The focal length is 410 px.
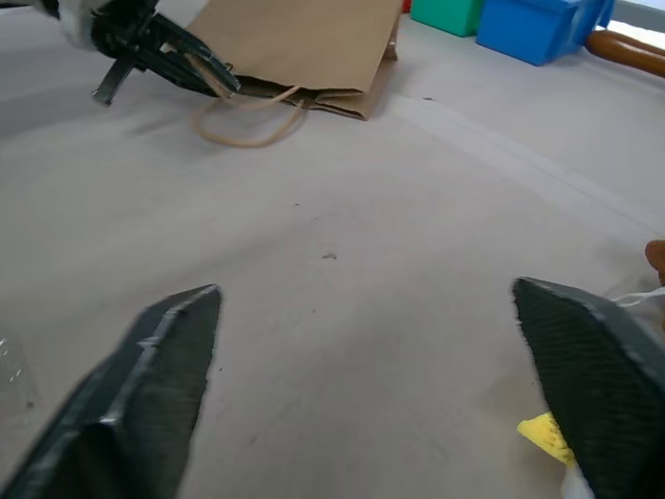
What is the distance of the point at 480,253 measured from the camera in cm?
24.1

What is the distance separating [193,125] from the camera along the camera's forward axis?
0.32 metres

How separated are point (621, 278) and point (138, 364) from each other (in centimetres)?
25.9

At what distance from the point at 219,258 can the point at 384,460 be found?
0.426 ft

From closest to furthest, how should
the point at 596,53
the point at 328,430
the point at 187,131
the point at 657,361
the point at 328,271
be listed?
the point at 657,361 → the point at 328,430 → the point at 328,271 → the point at 187,131 → the point at 596,53

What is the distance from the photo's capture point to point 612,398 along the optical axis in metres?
0.07

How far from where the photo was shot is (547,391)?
0.09 meters

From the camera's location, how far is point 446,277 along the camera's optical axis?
225 millimetres

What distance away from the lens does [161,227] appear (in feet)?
0.78

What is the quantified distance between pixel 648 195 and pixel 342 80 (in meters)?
0.25

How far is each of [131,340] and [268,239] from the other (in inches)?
6.65

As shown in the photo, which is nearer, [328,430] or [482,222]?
[328,430]

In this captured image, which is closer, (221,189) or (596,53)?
(221,189)

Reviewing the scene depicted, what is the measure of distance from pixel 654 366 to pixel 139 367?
0.256ft

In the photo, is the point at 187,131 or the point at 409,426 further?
the point at 187,131

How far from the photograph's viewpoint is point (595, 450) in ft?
0.23

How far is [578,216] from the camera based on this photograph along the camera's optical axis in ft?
0.90

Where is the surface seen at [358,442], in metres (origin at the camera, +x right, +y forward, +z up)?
(0.012, 0.157, -0.074)

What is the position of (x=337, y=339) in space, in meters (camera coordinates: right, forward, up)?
(0.005, 0.192, -0.042)

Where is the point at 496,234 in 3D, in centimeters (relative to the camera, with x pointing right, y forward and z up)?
(10.5, 25.5, 0.9)

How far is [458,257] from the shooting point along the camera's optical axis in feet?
0.78

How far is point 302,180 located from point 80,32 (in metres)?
0.19

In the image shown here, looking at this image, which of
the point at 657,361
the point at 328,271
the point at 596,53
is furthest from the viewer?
the point at 596,53
